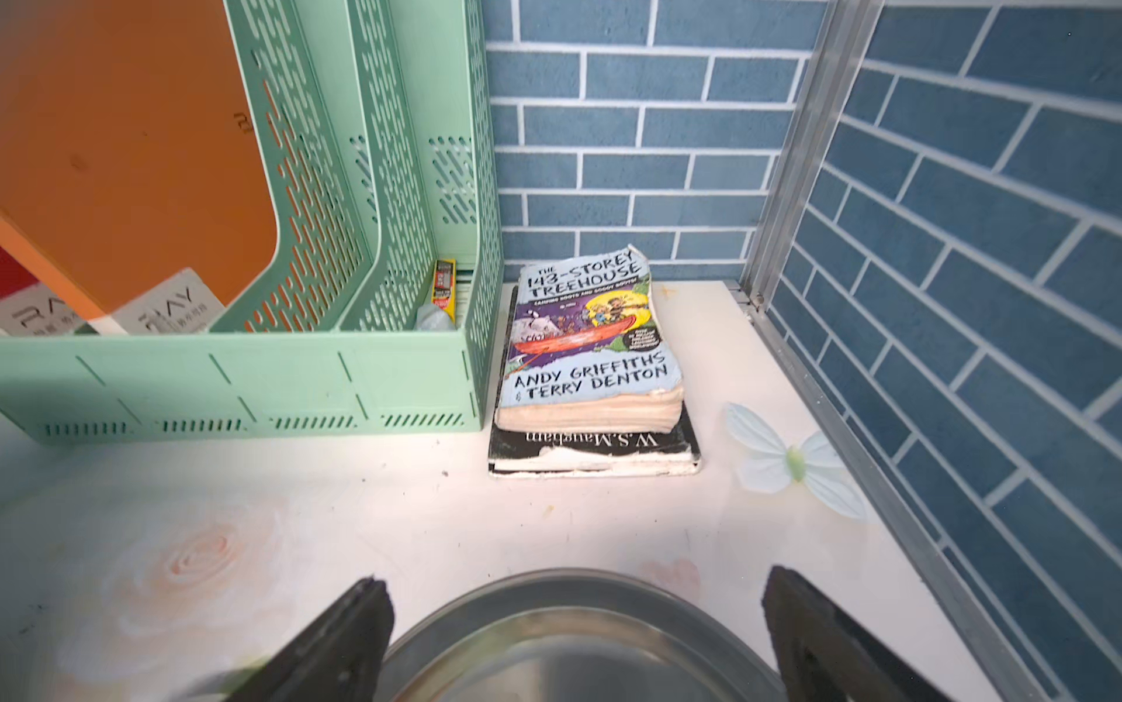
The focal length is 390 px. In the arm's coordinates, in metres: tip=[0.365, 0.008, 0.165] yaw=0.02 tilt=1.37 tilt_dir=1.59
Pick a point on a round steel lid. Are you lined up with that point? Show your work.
Round steel lid: pixel (565, 644)
Spot straight below the gripper: below the image
Gap right in the image ≈ 0.000 m
Gap up in the image ≈ 0.035 m
Image right, in the arm's axes = (cos(yaw), sin(yaw)) = (cos(0.02), sin(0.02)) = (1.000, 0.020)
Image up, in the arm's axes = (-sin(yaw), cos(yaw)) = (-0.020, 1.000)
Move = gap right × image right + gap up × image up = 0.000 × (1.000, 0.020) + 0.035 × (-0.020, 1.000) = (-0.001, 0.035) m
Target = tip + move = (0.365, 0.008) + (-0.001, 0.035) = (0.364, 0.043) m
Length of the move = √((-0.001)² + 0.035²) = 0.035 m
Lined up (within 0.02 m)? 0.035 ≥ 0.02, so no
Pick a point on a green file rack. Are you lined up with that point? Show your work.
Green file rack: pixel (243, 389)
Spot straight below the gripper: below the image
Gap right in the image ≈ -0.238 m
Gap up in the image ≈ 0.170 m
Image right, in the arm's axes = (cos(yaw), sin(yaw)) = (cos(0.02), sin(0.02)) = (1.000, 0.020)
Image up, in the arm's axes = (-sin(yaw), cos(yaw)) = (-0.020, 1.000)
Move = gap right × image right + gap up × image up = -0.238 × (1.000, 0.020) + 0.170 × (-0.020, 1.000) = (-0.241, 0.165) m
Target = tip + move = (0.365, 0.008) + (-0.241, 0.165) = (0.124, 0.173) m
Length of the move = √((-0.241)² + 0.165²) = 0.292 m
Lined up (within 0.02 m)? 0.292 ≥ 0.02, so no
